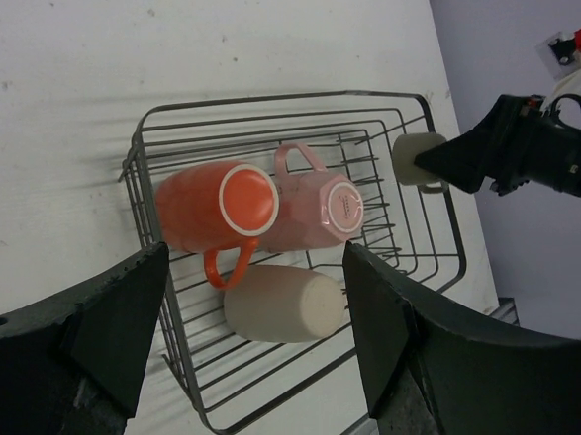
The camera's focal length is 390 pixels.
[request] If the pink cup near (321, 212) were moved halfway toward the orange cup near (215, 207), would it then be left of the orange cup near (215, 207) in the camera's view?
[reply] No
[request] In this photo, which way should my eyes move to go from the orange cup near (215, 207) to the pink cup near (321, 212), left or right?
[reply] Right
